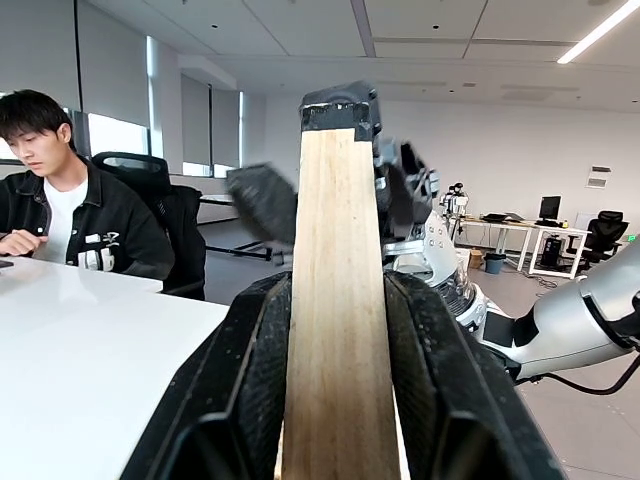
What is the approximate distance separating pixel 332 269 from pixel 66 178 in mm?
1121

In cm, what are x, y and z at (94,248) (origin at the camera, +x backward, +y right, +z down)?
(-89.9, -69.1, -3.0)

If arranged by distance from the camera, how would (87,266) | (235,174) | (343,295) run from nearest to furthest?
(343,295) → (235,174) → (87,266)

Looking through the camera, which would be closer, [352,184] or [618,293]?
[352,184]

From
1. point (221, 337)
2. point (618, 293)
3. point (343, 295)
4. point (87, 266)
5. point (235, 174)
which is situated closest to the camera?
point (221, 337)

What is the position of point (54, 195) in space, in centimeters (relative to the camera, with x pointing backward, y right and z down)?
(-88.7, -80.4, -18.5)

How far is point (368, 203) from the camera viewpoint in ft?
0.340

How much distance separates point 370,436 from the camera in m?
0.072

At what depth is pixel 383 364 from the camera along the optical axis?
78 mm

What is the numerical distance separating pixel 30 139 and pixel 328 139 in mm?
1102

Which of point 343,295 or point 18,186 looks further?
point 18,186

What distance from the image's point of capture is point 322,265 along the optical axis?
9.3cm

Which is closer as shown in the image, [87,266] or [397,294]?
[397,294]

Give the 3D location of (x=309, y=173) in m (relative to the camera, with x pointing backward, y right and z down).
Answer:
(-0.113, -0.007, -0.032)

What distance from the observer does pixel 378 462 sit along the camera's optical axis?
0.070 meters

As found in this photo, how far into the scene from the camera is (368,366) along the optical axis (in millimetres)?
78

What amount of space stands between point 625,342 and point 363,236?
0.895 feet

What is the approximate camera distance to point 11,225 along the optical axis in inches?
35.30

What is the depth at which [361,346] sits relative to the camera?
0.265 ft

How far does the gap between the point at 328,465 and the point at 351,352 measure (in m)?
0.026

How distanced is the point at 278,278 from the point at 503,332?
0.916 feet

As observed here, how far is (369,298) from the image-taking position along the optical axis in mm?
87

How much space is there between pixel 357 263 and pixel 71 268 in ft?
3.384
